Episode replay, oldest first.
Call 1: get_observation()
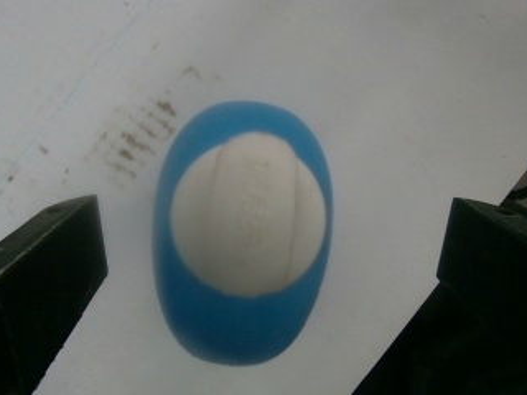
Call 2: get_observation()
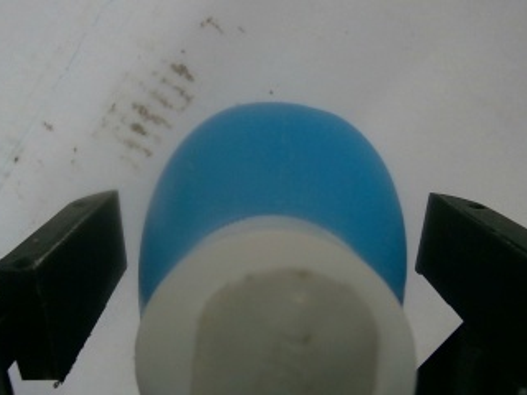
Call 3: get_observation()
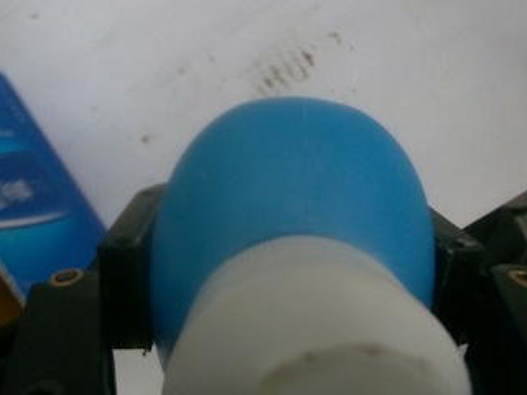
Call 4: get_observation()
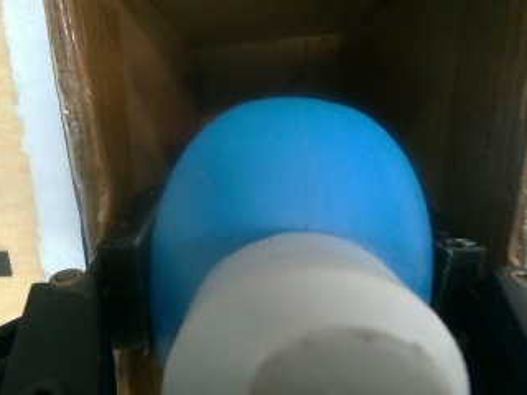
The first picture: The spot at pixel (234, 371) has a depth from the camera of 26 cm.
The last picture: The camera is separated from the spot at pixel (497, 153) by 9 cm.
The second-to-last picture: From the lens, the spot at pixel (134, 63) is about 34 cm away.
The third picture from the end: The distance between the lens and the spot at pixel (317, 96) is 22 cm.
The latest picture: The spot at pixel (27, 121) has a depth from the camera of 23 cm.
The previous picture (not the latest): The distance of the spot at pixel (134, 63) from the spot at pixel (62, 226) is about 17 cm.
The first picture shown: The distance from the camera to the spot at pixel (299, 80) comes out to 27 cm.
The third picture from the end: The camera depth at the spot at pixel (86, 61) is 22 cm.
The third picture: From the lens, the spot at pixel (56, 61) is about 33 cm away.
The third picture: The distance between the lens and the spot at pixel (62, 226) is 28 cm.
